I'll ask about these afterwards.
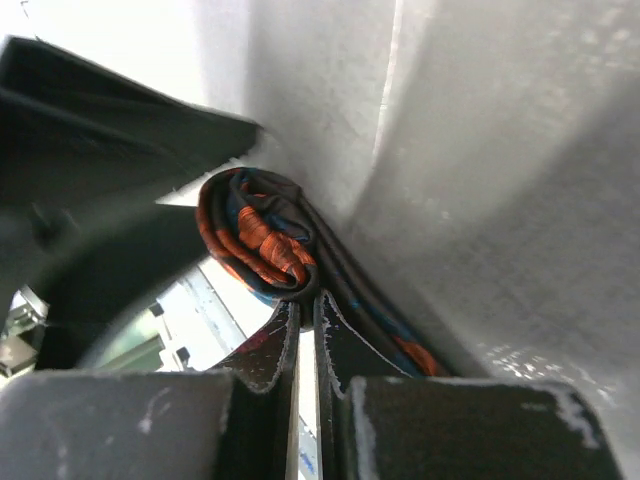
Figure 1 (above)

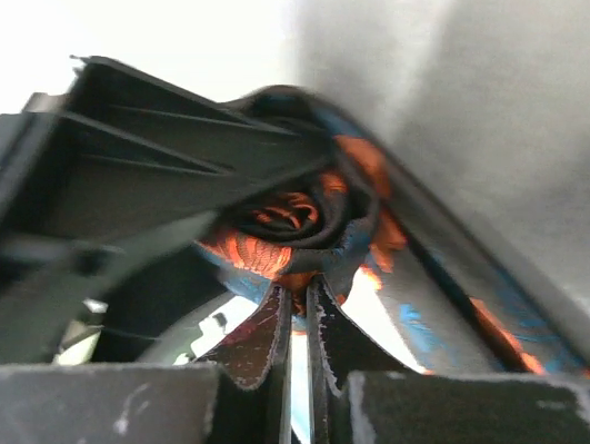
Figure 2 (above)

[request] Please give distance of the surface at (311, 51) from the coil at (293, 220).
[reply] 0.053 m.
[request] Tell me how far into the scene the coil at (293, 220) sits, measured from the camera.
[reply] 0.137 m.
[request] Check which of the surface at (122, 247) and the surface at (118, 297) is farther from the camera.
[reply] The surface at (118, 297).
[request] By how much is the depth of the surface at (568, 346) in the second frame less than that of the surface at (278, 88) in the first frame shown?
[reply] 0.033 m.
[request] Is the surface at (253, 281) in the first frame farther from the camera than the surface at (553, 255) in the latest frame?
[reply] Yep.
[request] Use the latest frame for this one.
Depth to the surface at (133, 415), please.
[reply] 0.032 m.
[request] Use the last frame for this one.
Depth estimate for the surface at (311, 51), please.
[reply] 0.136 m.
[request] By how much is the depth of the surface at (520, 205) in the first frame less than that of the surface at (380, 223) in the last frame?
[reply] 0.059 m.
